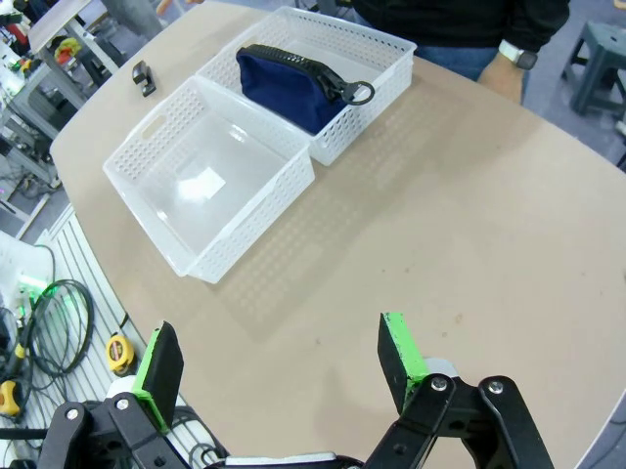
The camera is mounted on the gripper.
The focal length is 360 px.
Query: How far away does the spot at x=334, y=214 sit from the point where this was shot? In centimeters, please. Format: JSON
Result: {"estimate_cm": 45.4}
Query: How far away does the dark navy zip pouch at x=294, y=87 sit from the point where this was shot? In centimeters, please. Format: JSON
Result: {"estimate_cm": 47.8}
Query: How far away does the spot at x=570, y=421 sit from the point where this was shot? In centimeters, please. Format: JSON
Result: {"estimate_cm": 26.3}
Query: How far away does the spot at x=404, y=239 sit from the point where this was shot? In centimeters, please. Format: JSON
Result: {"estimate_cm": 41.0}
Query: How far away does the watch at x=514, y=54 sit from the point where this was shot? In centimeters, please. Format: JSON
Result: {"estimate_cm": 43.5}
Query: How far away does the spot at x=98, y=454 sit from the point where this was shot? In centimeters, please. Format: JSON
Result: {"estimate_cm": 8.6}
